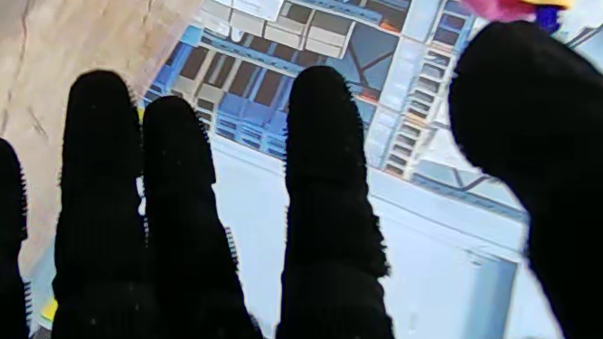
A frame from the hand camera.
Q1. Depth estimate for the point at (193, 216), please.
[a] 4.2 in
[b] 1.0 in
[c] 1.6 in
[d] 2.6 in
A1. [a] 4.2 in

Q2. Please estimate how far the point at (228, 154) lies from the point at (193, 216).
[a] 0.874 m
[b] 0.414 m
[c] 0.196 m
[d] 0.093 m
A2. [b] 0.414 m

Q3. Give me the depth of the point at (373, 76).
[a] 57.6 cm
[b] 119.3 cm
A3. [a] 57.6 cm

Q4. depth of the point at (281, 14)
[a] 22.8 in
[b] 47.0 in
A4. [a] 22.8 in

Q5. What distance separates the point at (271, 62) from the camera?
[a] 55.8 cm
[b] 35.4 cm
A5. [a] 55.8 cm

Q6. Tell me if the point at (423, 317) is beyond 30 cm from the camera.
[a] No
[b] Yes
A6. [b] Yes

